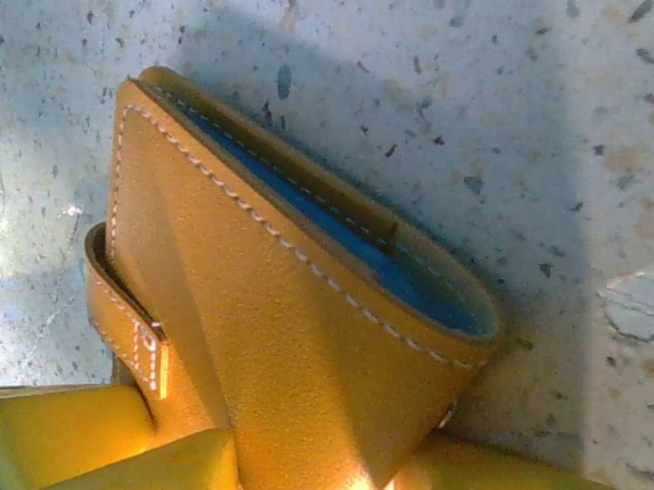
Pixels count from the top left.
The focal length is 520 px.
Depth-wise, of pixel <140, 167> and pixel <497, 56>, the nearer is pixel <497, 56>.
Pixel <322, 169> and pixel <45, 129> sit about 11 cm from each other.
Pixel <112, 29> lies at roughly 12 cm from the camera.
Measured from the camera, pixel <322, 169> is 8 cm away.
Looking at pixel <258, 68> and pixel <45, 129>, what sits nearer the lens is pixel <258, 68>.
